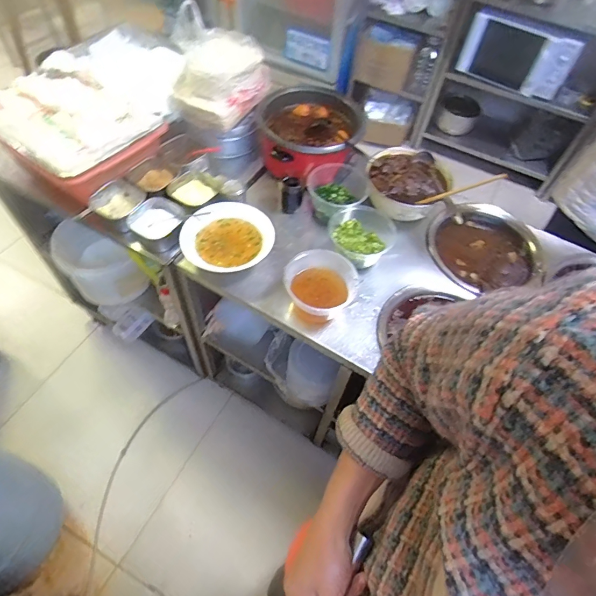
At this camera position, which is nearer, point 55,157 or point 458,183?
point 55,157

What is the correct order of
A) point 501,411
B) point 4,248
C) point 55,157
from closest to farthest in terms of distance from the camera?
point 501,411 → point 55,157 → point 4,248

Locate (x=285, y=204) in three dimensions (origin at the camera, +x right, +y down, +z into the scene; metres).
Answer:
(-0.029, -0.222, 0.973)

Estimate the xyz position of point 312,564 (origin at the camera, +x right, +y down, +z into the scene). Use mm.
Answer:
(14, 271, 415)

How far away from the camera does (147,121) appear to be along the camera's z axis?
93.6 centimetres

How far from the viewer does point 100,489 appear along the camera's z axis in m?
1.293

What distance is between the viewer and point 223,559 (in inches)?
47.35

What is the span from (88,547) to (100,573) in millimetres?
80

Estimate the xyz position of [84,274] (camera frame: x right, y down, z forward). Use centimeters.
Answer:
(-54.2, -5.9, 103.6)

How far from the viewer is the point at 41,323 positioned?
5.117ft

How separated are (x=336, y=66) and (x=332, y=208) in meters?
1.557

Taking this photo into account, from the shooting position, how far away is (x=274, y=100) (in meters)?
0.999

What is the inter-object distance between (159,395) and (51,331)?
486mm

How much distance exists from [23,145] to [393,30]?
5.754 ft

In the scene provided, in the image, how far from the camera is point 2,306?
1.765m

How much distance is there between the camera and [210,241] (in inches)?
33.98

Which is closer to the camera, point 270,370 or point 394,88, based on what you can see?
point 270,370

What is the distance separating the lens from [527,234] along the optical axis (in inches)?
37.79

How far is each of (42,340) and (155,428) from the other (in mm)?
566

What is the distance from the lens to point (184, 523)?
1.229 metres

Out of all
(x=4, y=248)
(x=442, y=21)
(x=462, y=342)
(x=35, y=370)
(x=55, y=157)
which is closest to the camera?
(x=462, y=342)

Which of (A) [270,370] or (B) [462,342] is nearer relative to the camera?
(B) [462,342]

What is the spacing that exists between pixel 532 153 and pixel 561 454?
7.387 feet
